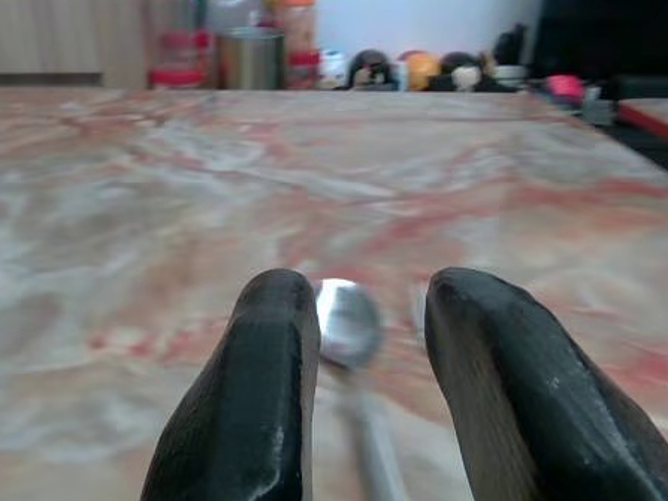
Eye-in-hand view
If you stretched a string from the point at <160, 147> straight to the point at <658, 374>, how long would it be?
They're about 0.463 meters apart.
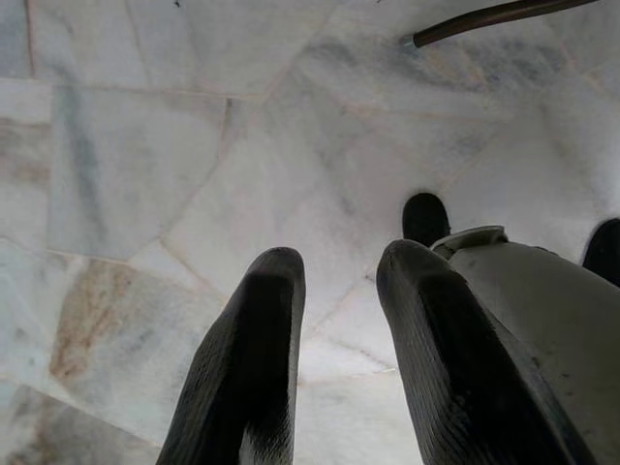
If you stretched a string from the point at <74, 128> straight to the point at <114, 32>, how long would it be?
They're about 0.195 meters apart.
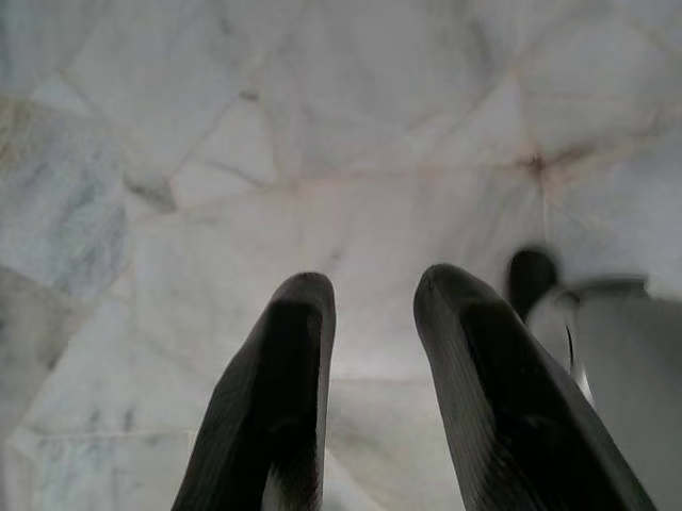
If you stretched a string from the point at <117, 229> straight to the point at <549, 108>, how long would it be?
They're about 0.743 meters apart.
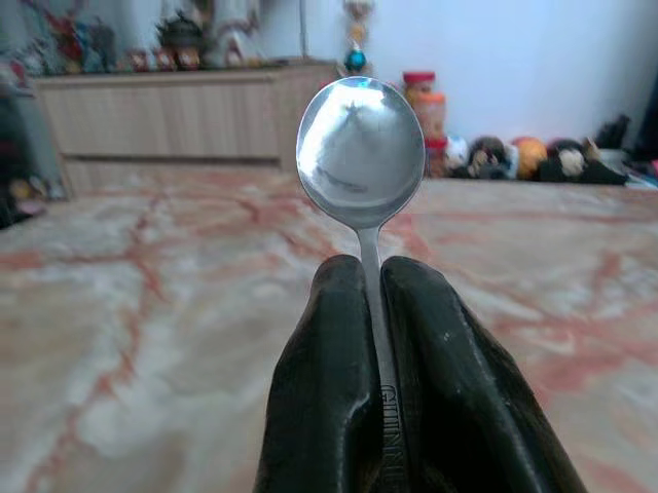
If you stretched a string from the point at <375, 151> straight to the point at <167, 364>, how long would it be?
They're about 0.227 meters apart.
